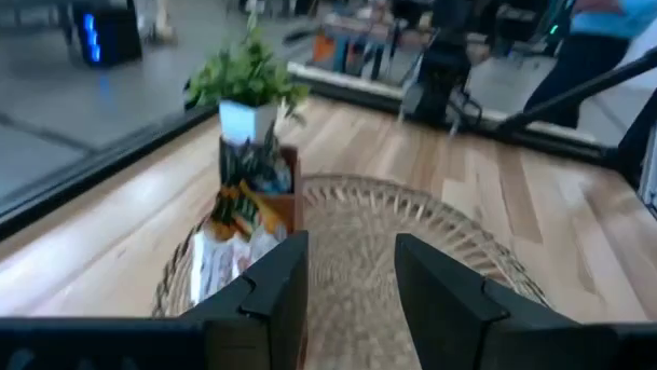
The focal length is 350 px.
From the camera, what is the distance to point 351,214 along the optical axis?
1.443 feet

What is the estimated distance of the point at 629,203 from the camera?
550mm

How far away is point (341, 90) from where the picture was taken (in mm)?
811

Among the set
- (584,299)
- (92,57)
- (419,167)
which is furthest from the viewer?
(92,57)

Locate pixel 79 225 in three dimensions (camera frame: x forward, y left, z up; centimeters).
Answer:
(38.2, 27.7, -4.6)

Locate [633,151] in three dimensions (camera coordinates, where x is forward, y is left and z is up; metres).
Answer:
(0.656, -0.577, 0.063)

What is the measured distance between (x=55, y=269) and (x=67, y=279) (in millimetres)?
21

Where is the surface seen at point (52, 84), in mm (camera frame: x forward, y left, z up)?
(2885, 2304, 837)

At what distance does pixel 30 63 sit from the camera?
3221 millimetres

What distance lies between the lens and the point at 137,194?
0.436 m

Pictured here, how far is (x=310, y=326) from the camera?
30.5cm

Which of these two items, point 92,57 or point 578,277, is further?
point 92,57

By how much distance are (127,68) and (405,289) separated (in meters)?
3.935

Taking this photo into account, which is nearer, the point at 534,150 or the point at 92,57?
the point at 534,150

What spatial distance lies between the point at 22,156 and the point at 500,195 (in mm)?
2586

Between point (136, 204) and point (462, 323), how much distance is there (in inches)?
17.28

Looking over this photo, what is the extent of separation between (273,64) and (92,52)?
141.84 inches

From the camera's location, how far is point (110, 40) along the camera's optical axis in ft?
10.742

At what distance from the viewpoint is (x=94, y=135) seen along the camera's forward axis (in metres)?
2.297

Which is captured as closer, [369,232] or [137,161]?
[369,232]

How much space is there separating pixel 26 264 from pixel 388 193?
1.353ft

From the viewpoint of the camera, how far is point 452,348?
7.1cm

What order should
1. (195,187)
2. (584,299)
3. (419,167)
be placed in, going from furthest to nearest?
1. (419,167)
2. (195,187)
3. (584,299)
